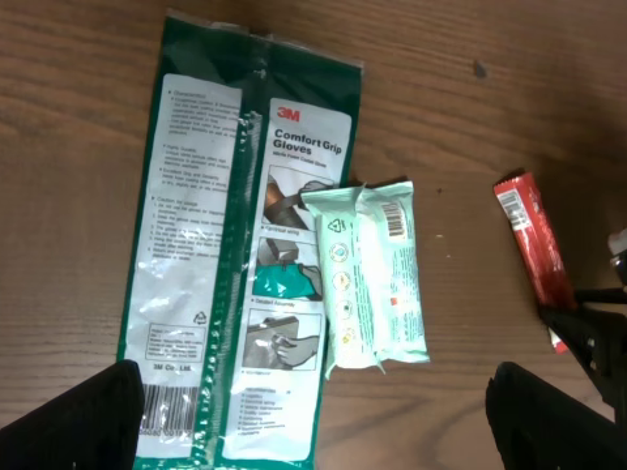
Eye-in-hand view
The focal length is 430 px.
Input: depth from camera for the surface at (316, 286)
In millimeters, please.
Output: around 286 mm
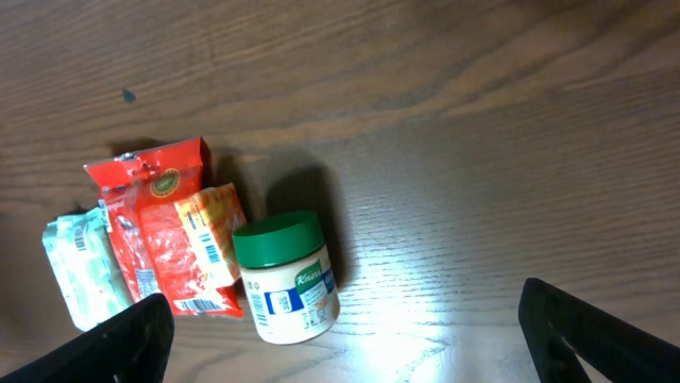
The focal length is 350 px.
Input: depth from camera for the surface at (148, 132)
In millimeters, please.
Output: around 315 mm
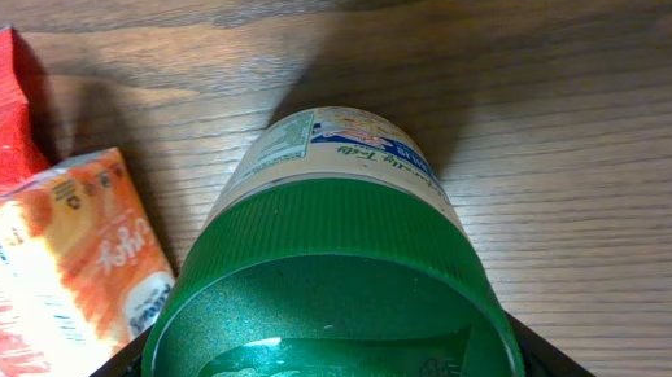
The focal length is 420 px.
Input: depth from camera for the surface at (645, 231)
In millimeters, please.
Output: around 139 mm
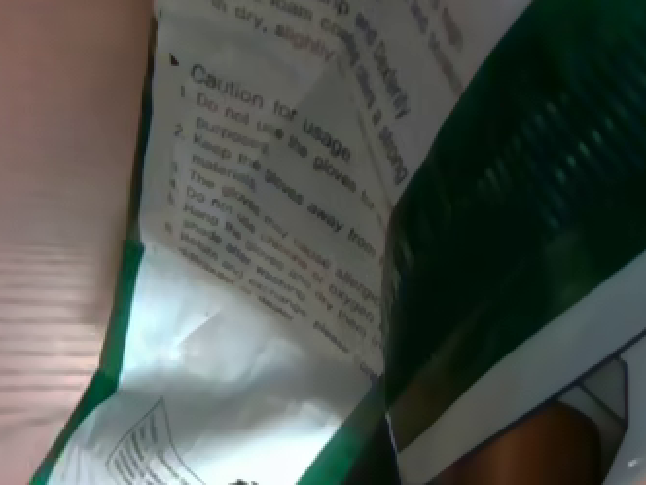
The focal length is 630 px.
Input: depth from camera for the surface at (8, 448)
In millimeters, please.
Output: around 292 mm
